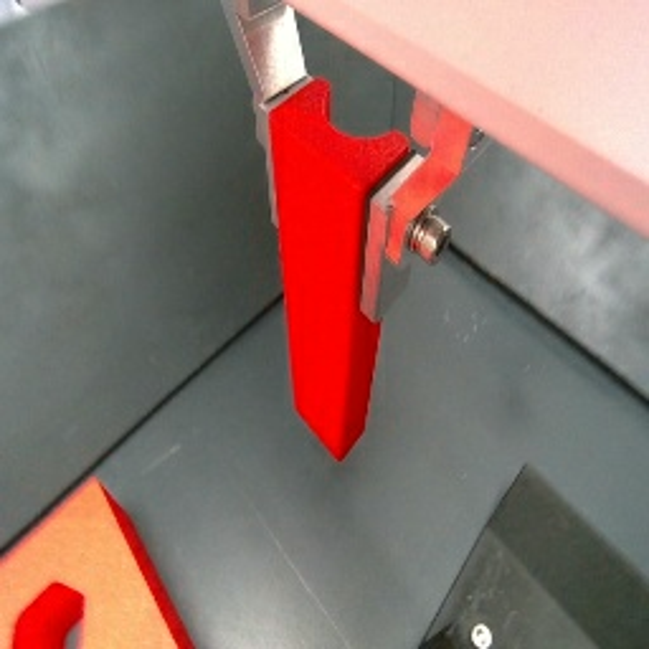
Prompt: am i right that point [252, 115] is further from camera than point [67, 285]
(yes/no)
Response: yes

Prompt: Determine the distance from point [629, 252] to point [67, 285].
Response: roughly 40.9 cm

Prompt: Depth to point [178, 21], please.
Response: roughly 29.2 cm

Prompt: What's the z-distance of point [629, 252] from the camera?
Response: roughly 30.1 cm

